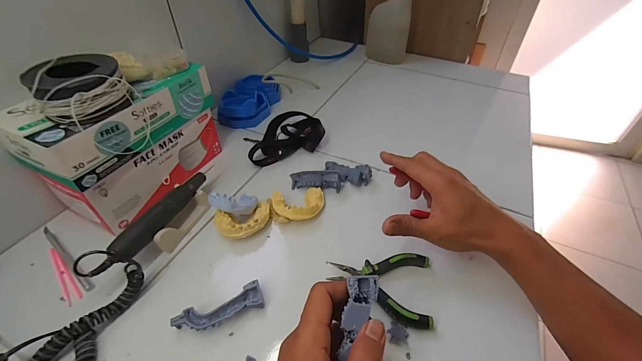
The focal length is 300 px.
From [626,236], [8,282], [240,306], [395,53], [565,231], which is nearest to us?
[240,306]

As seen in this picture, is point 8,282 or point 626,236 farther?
point 626,236

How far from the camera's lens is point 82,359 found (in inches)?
11.09

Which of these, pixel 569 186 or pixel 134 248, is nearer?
pixel 134 248

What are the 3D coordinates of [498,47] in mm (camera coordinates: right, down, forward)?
(813, -608, 1347)

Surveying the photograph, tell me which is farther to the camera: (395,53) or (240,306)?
(395,53)

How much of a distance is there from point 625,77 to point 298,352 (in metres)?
1.982

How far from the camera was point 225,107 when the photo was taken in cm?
54.7

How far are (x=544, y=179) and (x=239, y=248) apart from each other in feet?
6.247

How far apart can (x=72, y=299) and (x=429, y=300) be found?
0.384 meters

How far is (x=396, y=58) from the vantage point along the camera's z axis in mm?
769

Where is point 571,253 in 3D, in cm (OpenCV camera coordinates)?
(110.4, 32.1, 129.9)

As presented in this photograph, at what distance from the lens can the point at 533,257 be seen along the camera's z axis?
0.954ft

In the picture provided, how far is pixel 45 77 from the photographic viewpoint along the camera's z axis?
11.65 inches

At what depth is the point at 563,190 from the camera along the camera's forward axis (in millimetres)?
1628

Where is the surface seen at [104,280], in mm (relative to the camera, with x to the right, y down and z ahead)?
(-245, 113, 352)

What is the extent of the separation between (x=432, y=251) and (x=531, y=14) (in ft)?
4.687

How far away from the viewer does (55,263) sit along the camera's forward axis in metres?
0.362

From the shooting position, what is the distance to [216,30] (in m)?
0.563

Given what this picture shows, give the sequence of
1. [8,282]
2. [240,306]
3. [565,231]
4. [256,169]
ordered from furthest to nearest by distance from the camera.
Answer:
[565,231], [256,169], [8,282], [240,306]

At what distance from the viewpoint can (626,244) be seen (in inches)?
47.82

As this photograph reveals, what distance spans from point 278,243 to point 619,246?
1.562m

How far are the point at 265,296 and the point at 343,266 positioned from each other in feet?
0.305
